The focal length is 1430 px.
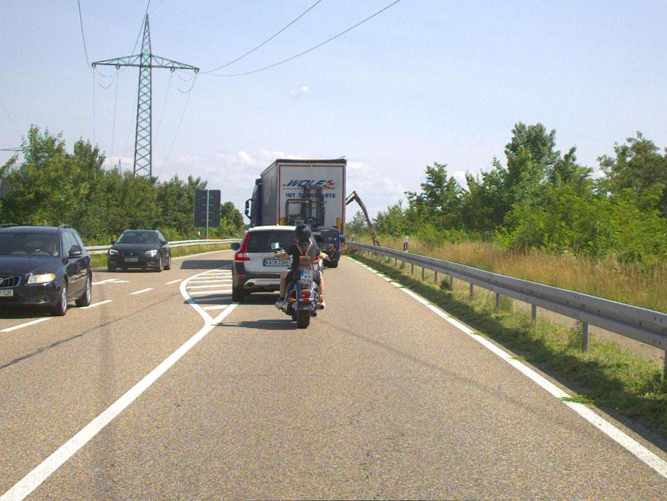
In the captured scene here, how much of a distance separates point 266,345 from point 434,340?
2348mm

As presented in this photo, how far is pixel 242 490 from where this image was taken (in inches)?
320

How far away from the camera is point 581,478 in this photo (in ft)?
28.0

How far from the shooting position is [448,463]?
9.13 m

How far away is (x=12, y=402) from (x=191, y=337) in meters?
6.98

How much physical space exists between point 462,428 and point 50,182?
5886cm

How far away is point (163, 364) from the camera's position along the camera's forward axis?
605 inches

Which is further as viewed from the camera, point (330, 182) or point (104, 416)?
point (330, 182)

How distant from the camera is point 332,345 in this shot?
17918mm

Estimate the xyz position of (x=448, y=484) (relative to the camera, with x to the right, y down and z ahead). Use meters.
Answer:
(0.68, 1.36, 8.39)

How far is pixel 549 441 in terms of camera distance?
10.1m

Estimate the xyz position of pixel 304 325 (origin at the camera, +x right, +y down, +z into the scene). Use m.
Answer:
(-0.43, 1.13, 21.74)

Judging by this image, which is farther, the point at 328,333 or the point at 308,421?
the point at 328,333

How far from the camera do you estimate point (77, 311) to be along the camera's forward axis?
24700 millimetres

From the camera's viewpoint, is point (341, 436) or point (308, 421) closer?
point (341, 436)

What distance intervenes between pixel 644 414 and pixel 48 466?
476 cm

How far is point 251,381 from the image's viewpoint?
13.8 m

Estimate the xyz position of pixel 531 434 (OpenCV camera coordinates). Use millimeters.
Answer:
(1444, 1330, 10398)

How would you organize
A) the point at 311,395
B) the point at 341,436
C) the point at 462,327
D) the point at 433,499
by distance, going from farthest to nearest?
the point at 462,327
the point at 311,395
the point at 341,436
the point at 433,499

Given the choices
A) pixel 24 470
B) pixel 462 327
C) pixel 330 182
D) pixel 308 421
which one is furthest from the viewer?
pixel 330 182

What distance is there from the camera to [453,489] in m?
8.24

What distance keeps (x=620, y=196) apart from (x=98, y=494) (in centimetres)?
4517

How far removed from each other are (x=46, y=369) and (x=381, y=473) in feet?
23.0
